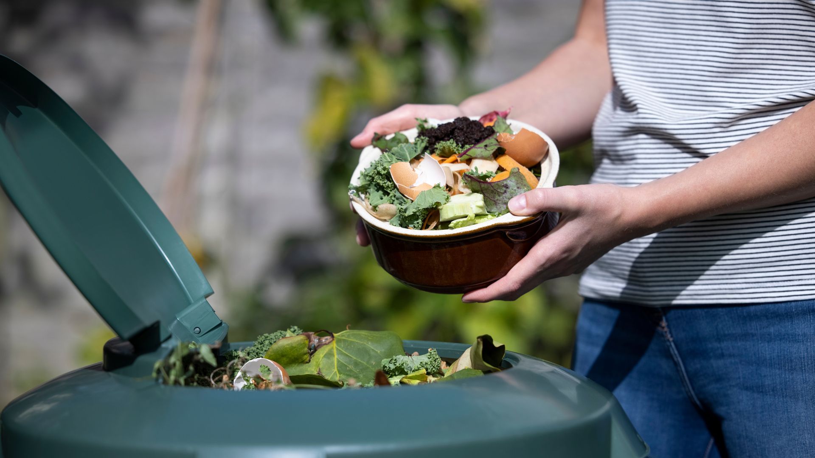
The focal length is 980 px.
> Tell me the distance from the camera to the eggshell at <255, 372>.
A: 87.6cm
B: 155.4cm
A
> what is distance of the broken eggshell piece at <524, 146> to the camera
A: 175.2cm
B: 304.5cm
C: 100.8cm
D: 58.0cm
C
> How far is pixel <37, 108> from where the picture was taken?
A: 86.5cm
B: 163.7cm
A
